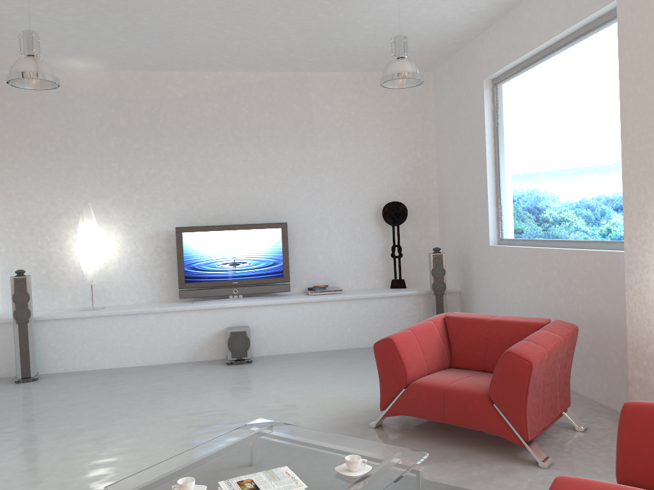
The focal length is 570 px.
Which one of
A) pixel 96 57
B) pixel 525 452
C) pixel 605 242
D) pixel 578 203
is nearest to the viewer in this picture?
pixel 525 452

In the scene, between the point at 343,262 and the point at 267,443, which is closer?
the point at 267,443

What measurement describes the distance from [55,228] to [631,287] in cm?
615

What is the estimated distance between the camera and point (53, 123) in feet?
22.3

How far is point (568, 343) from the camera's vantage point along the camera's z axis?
12.6ft

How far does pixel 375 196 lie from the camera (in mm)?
7501

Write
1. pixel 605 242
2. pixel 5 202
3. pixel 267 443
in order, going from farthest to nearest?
pixel 5 202 → pixel 605 242 → pixel 267 443

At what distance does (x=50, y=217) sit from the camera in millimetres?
6822

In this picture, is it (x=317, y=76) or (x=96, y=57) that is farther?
(x=317, y=76)

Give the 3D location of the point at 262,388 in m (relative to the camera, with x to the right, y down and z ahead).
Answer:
(-0.60, 1.34, 5.31)

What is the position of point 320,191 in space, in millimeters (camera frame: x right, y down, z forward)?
(-79, -703, 7376)

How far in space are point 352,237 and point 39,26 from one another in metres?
4.20

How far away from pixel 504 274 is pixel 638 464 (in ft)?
12.3

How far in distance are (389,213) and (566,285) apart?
291 cm

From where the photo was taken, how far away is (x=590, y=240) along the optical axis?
4.64m

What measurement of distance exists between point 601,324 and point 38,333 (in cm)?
565

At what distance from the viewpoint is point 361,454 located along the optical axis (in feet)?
9.58

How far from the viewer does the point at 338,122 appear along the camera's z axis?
7.40 meters

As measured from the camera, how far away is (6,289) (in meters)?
6.75

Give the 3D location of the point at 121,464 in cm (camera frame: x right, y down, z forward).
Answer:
(-134, 142, 368)

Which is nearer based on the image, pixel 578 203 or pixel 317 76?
pixel 578 203

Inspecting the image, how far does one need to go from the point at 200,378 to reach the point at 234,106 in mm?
3423

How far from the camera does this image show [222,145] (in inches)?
281
